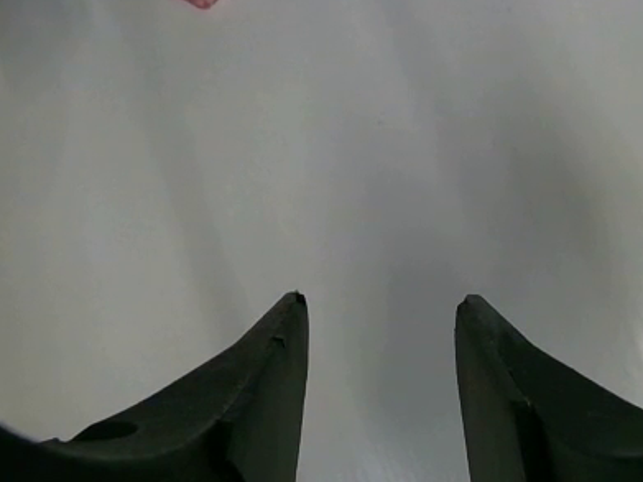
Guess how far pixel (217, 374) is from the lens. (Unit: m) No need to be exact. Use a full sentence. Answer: Looking through the camera, pixel (217, 374) is about 0.10 metres away.
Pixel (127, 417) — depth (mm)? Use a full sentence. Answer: From the viewpoint of this photo, pixel (127, 417) is 86 millimetres away.
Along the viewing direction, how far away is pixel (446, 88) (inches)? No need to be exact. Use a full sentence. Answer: The distance from the camera to pixel (446, 88) is 10 inches.
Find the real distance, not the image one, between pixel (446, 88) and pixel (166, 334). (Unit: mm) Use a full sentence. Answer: The estimated distance from pixel (166, 334) to pixel (446, 88) is 165 millimetres.
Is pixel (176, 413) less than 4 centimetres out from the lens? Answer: no
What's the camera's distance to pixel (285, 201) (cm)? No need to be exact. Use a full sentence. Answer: The z-distance from the camera to pixel (285, 201) is 29 centimetres.
